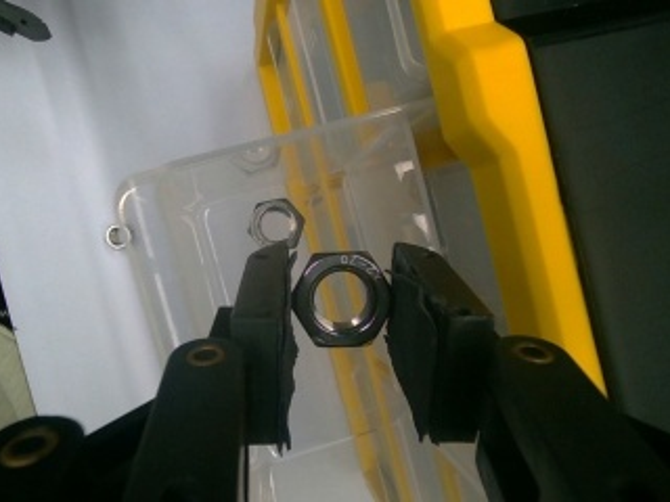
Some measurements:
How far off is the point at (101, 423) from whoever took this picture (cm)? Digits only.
37.4
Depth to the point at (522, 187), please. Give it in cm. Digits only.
10.5
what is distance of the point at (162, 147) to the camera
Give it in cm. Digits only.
38.5
